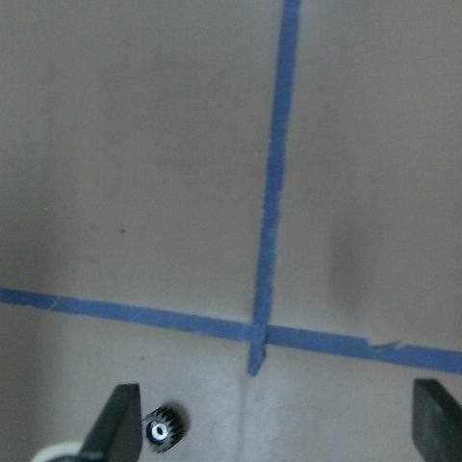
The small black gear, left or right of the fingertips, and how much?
Left by 2.2 in
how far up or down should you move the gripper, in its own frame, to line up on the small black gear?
Down by 2.3 in
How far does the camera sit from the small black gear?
About 9.7 in
